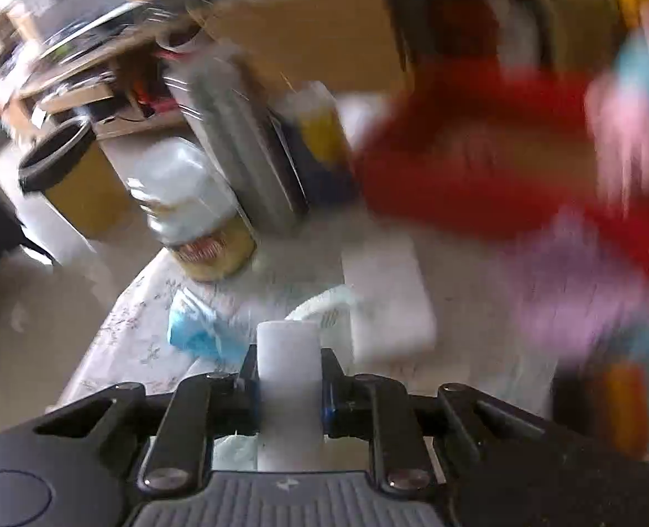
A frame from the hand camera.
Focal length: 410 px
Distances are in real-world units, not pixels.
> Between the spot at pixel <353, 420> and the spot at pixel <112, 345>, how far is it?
35.7 cm
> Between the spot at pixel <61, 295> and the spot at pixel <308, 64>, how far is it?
81.9 cm
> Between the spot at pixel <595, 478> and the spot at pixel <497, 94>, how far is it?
42.5 cm
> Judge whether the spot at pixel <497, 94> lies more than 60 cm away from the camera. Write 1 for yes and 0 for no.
0
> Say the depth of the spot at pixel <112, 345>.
36.7 cm
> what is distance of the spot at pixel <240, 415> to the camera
8.9 cm
